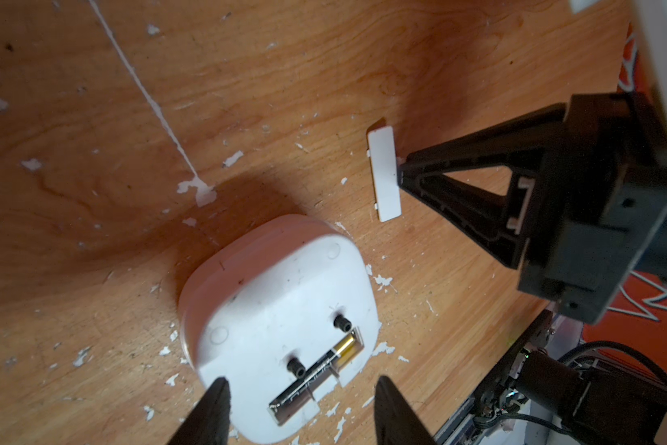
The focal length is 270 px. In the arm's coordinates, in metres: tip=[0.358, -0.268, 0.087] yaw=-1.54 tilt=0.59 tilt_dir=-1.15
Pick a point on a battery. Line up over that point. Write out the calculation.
Battery: at (317, 372)
Where the gripper would land: (270, 349)
Offset right in the picture ≈ 0.025 m
Offset up in the picture ≈ -0.023 m
Picture right, in the arm's axes = (cos(yaw), sin(yaw)) = (cos(-1.54), sin(-1.54)) = (0.031, -1.000)
Picture up, in the arm's axes = (-sin(yaw), cos(yaw)) = (1.000, 0.031)
Move = offset right × picture right + offset up × picture up = 0.025 × (0.031, -1.000) + (-0.023) × (1.000, 0.031) = (-0.022, -0.026) m
New position = tip + move = (0.358, -0.268) + (-0.022, -0.026) = (0.336, -0.294) m
Distance to move = √((-0.022)² + (-0.026)²) = 0.034 m
Lined up already (within 0.02 m)? 0.034 ≥ 0.02, so no
